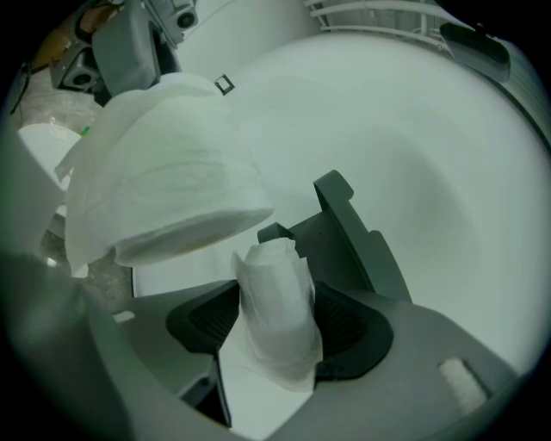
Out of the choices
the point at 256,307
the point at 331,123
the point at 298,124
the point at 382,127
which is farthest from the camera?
the point at 298,124

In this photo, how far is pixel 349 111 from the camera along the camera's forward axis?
7.72 inches

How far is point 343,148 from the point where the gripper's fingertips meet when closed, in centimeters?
21.8

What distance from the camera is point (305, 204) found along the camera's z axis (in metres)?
0.19

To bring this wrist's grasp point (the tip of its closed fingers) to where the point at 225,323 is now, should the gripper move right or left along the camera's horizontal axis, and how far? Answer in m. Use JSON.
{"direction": "left", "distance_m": 0.027}

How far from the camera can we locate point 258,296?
7.2cm

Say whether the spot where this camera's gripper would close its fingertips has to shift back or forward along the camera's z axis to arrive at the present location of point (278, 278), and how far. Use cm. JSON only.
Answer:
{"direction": "back", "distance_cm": 3.7}

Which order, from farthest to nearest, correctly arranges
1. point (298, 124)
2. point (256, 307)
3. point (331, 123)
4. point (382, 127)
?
1. point (298, 124)
2. point (331, 123)
3. point (382, 127)
4. point (256, 307)

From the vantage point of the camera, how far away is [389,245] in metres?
0.13

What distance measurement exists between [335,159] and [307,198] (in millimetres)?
78

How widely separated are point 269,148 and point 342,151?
0.15 metres

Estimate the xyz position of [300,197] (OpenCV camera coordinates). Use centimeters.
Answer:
(3.6, -3.3, 19.7)

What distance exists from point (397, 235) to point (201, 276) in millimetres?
352

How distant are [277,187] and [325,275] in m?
0.15

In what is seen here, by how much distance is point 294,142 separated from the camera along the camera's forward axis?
23.0cm

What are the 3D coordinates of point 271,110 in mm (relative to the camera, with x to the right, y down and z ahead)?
(-15, -300, 299)

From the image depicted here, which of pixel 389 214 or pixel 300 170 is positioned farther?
pixel 300 170

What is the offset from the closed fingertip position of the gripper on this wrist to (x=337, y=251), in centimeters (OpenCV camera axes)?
(8.5, -1.2, 4.8)

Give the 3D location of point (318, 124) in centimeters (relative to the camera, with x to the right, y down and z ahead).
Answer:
(8.3, -18.7, 21.8)

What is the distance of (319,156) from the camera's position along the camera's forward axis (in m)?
0.20

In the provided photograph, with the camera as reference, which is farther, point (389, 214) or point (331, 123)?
point (331, 123)

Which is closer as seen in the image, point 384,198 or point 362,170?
point 384,198

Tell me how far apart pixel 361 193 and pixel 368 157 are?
0.211 feet

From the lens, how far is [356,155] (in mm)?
172

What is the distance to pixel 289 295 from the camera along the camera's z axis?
7.0 centimetres

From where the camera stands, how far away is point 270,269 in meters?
0.07

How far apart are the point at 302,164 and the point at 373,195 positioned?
0.12 metres
